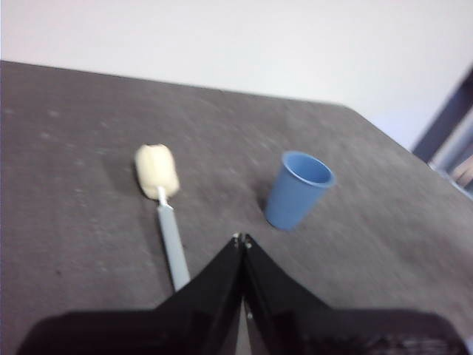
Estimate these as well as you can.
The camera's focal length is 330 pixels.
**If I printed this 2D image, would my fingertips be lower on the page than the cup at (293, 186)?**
yes

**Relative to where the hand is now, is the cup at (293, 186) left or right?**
right

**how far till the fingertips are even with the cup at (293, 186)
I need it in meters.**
0.330m

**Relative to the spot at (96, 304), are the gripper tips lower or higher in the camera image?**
higher

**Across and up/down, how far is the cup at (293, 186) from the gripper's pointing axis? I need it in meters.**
right 0.073m, down 0.108m

